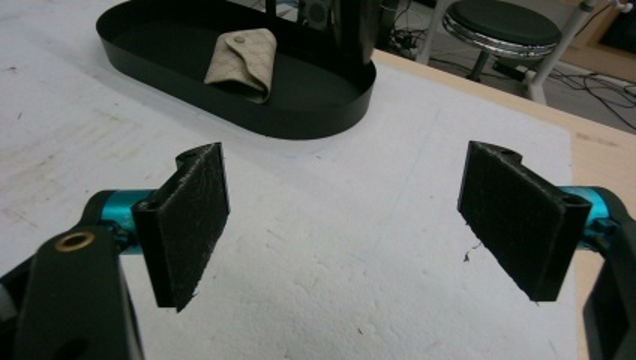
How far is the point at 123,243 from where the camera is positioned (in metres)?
0.079

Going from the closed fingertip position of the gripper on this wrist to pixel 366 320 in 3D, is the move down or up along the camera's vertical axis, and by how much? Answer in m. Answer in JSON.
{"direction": "down", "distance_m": 0.069}

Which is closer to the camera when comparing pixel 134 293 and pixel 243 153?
pixel 134 293

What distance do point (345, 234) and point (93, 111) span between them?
234 millimetres

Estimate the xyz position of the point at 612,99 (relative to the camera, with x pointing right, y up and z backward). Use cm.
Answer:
(160.1, 43.4, -175.7)

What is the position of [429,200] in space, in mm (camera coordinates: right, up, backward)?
(83, -15, -240)

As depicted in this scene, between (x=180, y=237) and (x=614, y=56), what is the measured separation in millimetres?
2677

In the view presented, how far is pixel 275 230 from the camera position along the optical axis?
209mm

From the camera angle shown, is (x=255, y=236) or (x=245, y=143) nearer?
(x=255, y=236)

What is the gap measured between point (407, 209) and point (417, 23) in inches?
81.29

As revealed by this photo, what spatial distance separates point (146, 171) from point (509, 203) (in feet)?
0.741

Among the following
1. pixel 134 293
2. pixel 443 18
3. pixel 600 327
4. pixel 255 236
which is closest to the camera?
pixel 600 327

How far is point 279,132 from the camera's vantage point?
10.48 inches

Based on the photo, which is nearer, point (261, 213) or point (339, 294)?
point (339, 294)

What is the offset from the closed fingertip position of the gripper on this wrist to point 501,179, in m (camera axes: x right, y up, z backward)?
(0.043, 0.007, 0.021)

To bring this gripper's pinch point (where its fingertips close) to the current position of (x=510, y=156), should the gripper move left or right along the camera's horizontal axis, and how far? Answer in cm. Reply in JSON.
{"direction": "right", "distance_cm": 4.9}

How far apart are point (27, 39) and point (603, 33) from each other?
2.593 meters

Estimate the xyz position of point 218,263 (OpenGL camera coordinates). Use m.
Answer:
(-0.058, -0.049, -0.189)

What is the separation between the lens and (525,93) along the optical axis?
1.682m

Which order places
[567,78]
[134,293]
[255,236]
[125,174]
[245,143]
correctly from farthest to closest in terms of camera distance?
[567,78] → [245,143] → [125,174] → [255,236] → [134,293]

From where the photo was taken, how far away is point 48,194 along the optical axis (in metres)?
0.211

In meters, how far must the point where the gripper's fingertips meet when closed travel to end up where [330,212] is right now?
0.112

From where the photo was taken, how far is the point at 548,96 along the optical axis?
1712 millimetres

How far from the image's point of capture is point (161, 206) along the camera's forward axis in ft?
0.233

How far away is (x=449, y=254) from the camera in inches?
8.24

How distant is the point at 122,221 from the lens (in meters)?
0.080

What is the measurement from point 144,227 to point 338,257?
144 mm
